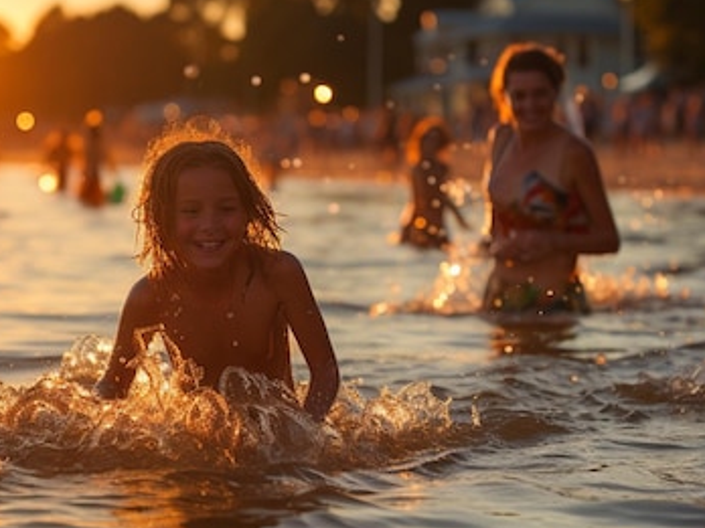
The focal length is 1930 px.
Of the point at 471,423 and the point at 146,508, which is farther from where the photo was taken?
the point at 471,423

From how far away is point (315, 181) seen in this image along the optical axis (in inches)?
1766

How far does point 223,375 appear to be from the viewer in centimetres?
638

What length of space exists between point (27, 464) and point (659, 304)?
22.1ft

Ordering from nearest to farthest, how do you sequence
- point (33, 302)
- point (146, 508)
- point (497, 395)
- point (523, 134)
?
point (146, 508)
point (497, 395)
point (523, 134)
point (33, 302)

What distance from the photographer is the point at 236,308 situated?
20.8ft

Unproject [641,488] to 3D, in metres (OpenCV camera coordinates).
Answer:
(0.86, 0.67, 5.81)

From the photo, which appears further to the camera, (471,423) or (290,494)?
(471,423)

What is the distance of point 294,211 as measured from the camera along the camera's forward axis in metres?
28.6

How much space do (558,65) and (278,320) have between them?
3.57 m

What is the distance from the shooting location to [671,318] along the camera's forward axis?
37.4 feet

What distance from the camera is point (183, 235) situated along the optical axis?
6.14m

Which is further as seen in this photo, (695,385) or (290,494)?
(695,385)

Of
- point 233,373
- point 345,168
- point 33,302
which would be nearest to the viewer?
point 233,373

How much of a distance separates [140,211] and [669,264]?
10.4 meters

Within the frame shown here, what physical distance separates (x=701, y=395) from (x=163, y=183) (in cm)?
266

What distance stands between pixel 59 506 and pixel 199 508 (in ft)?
1.35

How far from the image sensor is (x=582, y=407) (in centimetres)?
757

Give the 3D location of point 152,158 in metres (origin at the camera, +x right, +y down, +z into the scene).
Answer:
(-0.66, -0.35, 6.35)

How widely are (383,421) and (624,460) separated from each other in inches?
34.3

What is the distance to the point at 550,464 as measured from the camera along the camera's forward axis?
6.28m

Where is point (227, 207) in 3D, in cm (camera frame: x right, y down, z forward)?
(-40, -18, 613)

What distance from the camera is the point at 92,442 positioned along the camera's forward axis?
6.31 m
